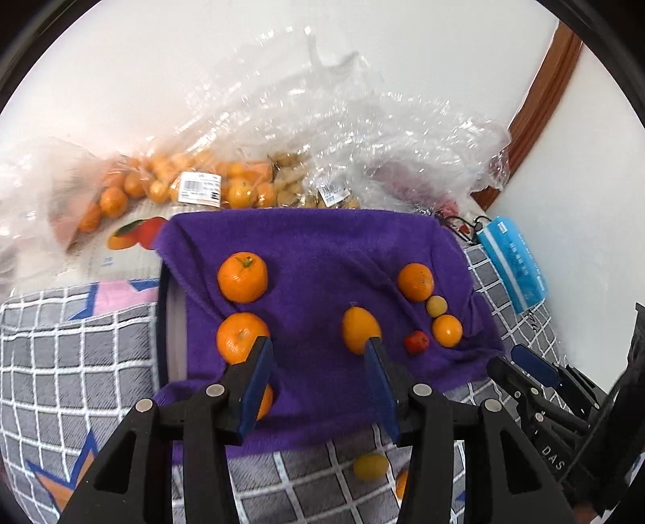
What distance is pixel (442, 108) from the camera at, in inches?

about 7.2 in

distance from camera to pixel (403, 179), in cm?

about 27.9 cm

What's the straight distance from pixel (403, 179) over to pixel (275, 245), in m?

about 0.177 m

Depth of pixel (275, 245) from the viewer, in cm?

about 25.1 cm

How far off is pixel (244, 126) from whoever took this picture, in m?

about 0.236 m

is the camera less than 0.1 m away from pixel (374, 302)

no

